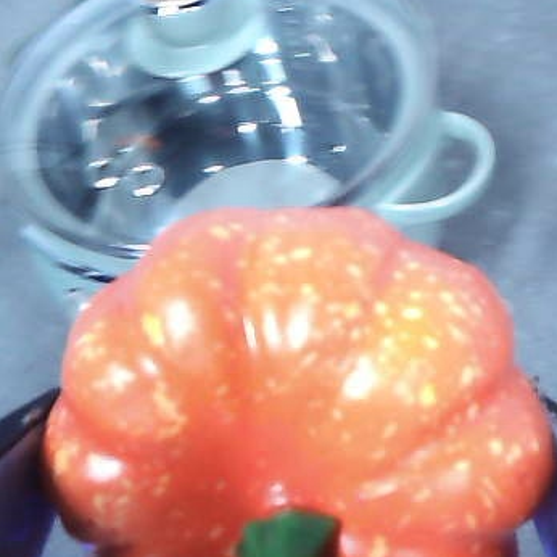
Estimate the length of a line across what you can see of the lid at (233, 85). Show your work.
True size ~ 24.1 cm
Opposite edges: (0, 146), (427, 35)
Apparent size = sqrt((427 - 0)**2 + (146 - 35)**2) = 441 px
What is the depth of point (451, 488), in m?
0.102
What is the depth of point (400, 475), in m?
0.103
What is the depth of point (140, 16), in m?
0.367
